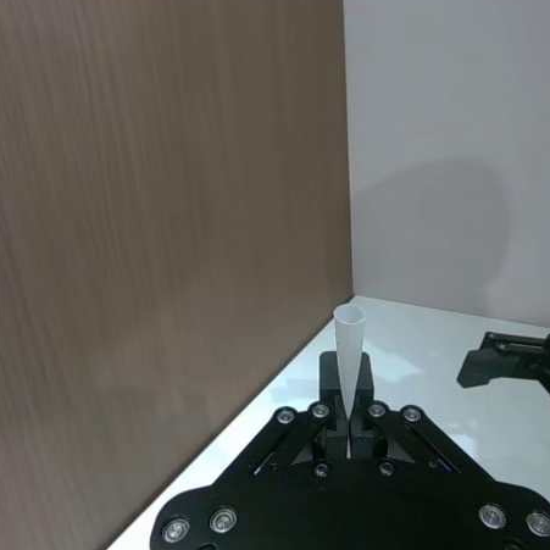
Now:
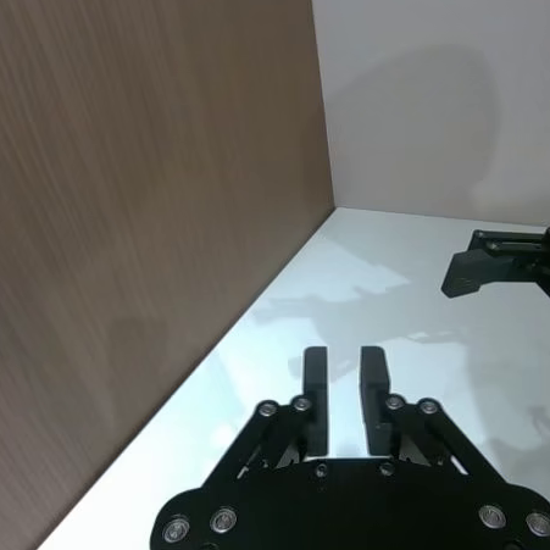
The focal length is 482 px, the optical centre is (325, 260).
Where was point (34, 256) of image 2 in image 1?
[93, 324]
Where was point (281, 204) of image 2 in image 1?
[304, 289]
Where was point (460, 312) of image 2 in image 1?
[472, 405]
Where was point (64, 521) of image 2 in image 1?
out of view
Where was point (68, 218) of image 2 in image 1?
[126, 292]
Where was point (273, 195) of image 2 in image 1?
[298, 281]
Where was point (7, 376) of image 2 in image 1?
[54, 431]
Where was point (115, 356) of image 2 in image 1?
[144, 422]
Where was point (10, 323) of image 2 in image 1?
[64, 383]
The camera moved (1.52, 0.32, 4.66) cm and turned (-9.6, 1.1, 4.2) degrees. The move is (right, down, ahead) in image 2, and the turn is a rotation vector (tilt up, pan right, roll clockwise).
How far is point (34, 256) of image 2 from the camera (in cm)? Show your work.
In image 1: (93, 324)
Lens distortion: small
Corrected for the turn = (93, 324) rotated by (9.6, -1.1, -4.2) degrees = (87, 260)
Disparity in x = 87 - 34 = 53 px
Pixels from centre = 87 - 325 = -238 px
Depth = (focal length * move right - pixels from centre * move ahead) / disparity = (482 * 1.52 - (-238) * 4.66) / 53 = (732.64 - (-1109.08)) / 53 = 1841.72 / 53 = 34.7 cm
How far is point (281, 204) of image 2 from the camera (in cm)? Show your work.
In image 1: (304, 289)
Lens distortion: small
Corrected for the turn = (304, 289) rotated by (9.6, -1.1, -4.2) degrees = (294, 210)
Disparity in x = 294 - 281 = 13 px
Pixels from centre = 294 - 325 = -31 px
Depth = (focal length * move right - pixels from centre * move ahead) / disparity = (482 * 1.52 - (-31) * 4.66) / 13 = (732.64 - (-144.46)) / 13 = 877.1 / 13 = 67.5 cm
